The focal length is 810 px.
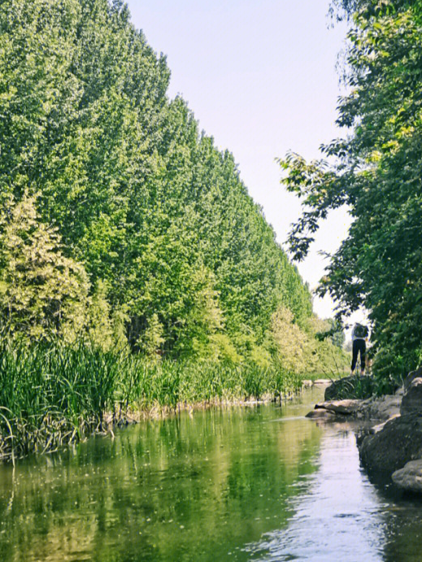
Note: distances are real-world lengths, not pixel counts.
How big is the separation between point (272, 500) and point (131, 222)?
27.5 metres

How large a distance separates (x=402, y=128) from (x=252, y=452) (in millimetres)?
6350

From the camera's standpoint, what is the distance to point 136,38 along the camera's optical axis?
46.9 m

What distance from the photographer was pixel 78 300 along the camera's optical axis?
88.5 ft

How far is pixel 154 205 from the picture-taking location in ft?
122

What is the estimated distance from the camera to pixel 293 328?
187ft

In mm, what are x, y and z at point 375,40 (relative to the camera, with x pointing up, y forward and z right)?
(3598, 12038, 2462)

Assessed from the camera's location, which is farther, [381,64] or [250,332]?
[250,332]

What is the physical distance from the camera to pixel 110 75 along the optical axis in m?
36.2

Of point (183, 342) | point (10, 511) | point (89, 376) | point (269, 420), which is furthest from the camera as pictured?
point (183, 342)

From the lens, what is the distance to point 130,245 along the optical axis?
34360 millimetres

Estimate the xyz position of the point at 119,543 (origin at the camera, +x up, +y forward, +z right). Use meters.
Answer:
(-2.33, 7.17, -0.80)

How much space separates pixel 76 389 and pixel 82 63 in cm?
2186

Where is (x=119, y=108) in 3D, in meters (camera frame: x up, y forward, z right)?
(7.29, 34.55, -3.87)

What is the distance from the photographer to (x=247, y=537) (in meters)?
7.13

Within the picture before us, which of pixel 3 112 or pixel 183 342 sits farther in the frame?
pixel 183 342

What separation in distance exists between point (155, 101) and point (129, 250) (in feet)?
45.3

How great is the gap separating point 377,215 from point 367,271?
65.9 inches

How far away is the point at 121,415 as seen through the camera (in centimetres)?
2102

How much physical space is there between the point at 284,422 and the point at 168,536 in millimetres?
15488

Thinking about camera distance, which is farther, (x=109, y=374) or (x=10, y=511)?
(x=109, y=374)

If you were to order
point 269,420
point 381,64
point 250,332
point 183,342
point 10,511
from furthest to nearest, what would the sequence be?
point 250,332, point 183,342, point 269,420, point 381,64, point 10,511

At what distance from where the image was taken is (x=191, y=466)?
1259 centimetres
